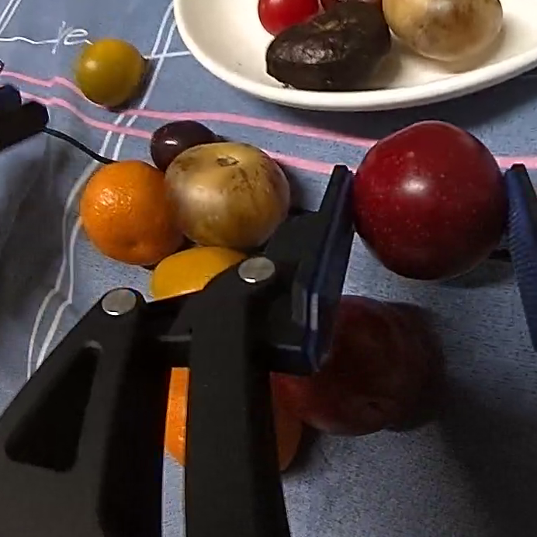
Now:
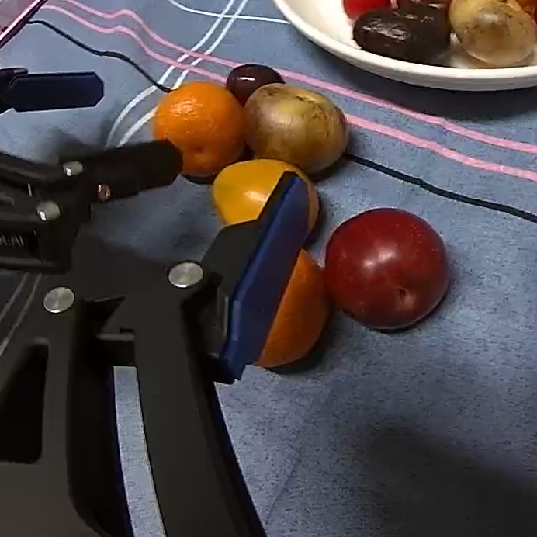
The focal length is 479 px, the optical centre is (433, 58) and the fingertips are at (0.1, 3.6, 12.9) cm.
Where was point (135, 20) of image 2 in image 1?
[67, 87]
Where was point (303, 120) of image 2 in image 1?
[222, 195]
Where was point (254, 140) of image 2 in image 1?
[181, 224]
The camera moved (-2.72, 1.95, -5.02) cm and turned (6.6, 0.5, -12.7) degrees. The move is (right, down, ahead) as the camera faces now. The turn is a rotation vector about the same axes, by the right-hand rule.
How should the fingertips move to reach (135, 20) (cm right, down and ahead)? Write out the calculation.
Same point in image 1: (67, 87)
Lens distortion: too large to triangulate
Estimated depth ≈ 28.2 cm
Right of the camera ≈ -20.5 cm
Down from the camera ≈ -2.6 cm
Offset = (right, down, depth) − fingertips = (-20.5, -2.6, 28.2) − (0.1, 3.6, 12.9) = (-20.6, -6.2, 15.3) cm
Is that point where the fingertips would close? no
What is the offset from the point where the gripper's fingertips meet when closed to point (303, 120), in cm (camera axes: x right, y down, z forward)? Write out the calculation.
Same point in image 1: (222, 195)
Lens distortion: too large to triangulate
Estimated depth ≈ 18.4 cm
Right of the camera ≈ -5.2 cm
Down from the camera ≈ 2.5 cm
Offset = (right, down, depth) − fingertips = (-5.2, 2.5, 18.4) − (0.1, 3.6, 12.9) = (-5.3, -1.1, 5.5) cm
Is that point where the fingertips would close? no
